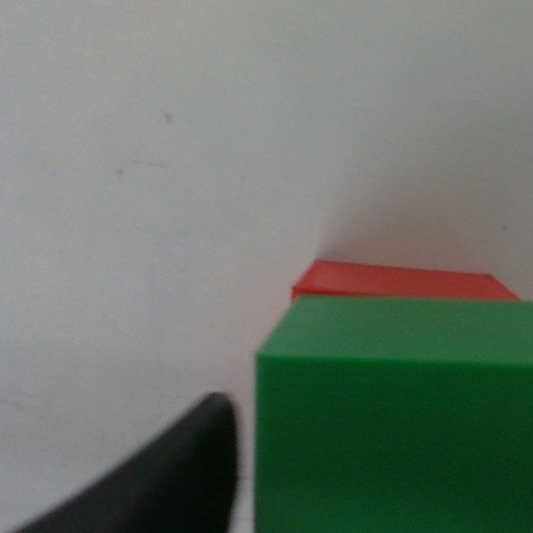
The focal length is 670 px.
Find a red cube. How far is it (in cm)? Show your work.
Pixel: (401, 280)
Edges: (298, 280), (496, 279)
Size in pixels = sqrt((496 - 298)**2 + (280 - 279)**2) = 198 px
Real size ~ 5.3 cm
Distance = focal length * real size / size in pixels = 670 * 5.3 / 198 = 17.9 cm
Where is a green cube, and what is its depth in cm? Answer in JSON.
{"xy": [443, 415], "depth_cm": 8.8}
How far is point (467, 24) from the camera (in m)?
0.175
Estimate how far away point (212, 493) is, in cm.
10.5
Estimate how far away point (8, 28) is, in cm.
17.4
